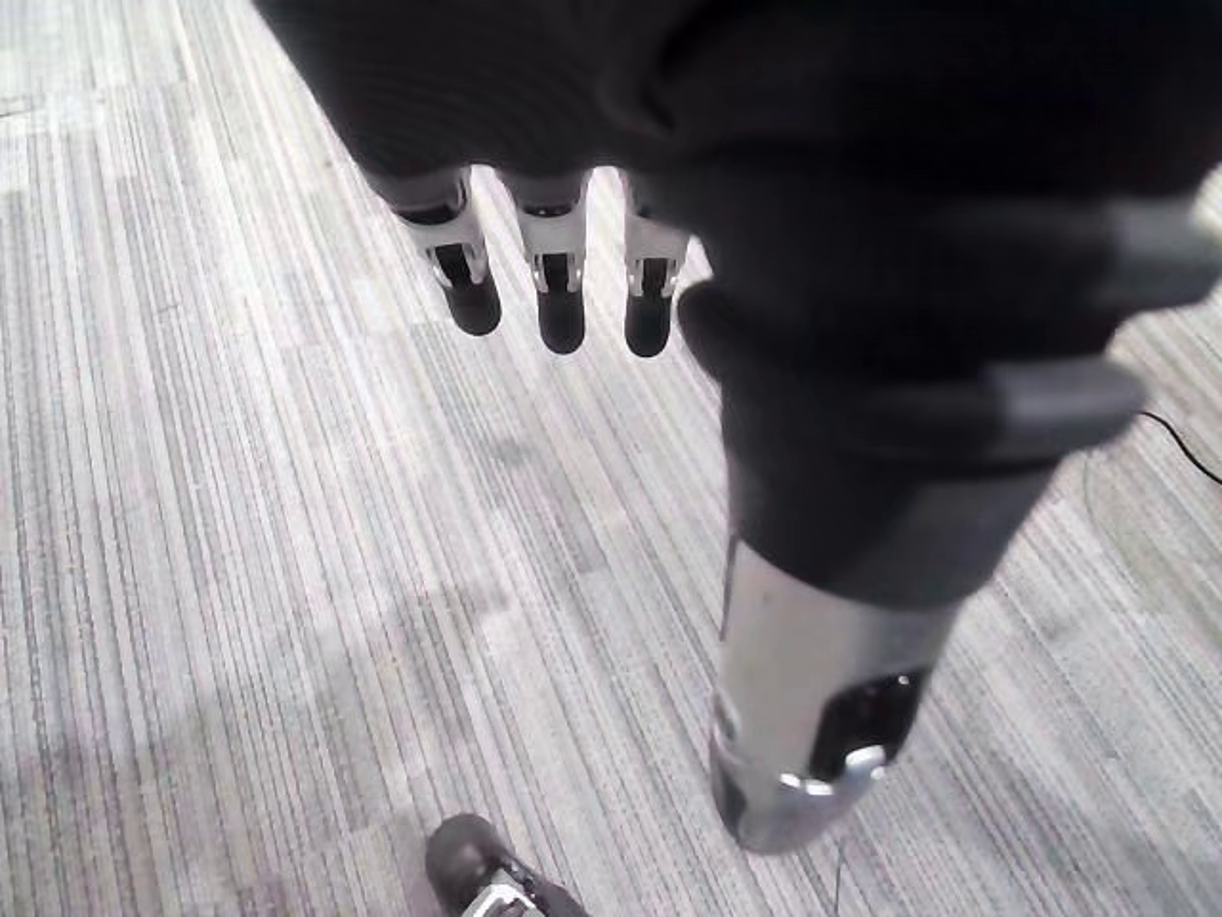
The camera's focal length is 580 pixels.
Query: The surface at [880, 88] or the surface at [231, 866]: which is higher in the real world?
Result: The surface at [880, 88]
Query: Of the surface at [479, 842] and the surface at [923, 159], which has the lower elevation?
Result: The surface at [479, 842]
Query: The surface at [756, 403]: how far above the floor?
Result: Approximately 19.5 inches
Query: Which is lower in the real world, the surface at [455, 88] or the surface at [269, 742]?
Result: The surface at [269, 742]
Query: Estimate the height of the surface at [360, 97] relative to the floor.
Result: Approximately 19.8 inches
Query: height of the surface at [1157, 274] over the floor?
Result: Approximately 20.5 inches
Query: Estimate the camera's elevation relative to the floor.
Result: Approximately 21.7 inches
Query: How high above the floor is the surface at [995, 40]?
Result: Approximately 21.0 inches
